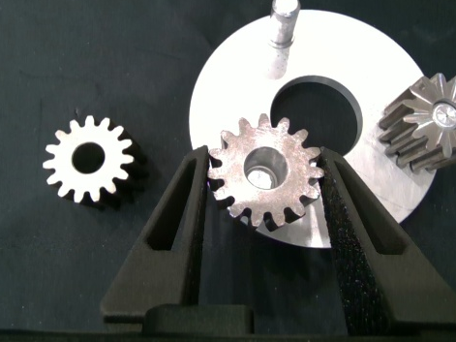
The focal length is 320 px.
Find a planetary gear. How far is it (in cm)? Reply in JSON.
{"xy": [260, 196], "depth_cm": 10.8}
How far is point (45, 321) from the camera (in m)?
0.15
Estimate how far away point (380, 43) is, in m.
0.18
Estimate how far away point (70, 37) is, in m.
0.18
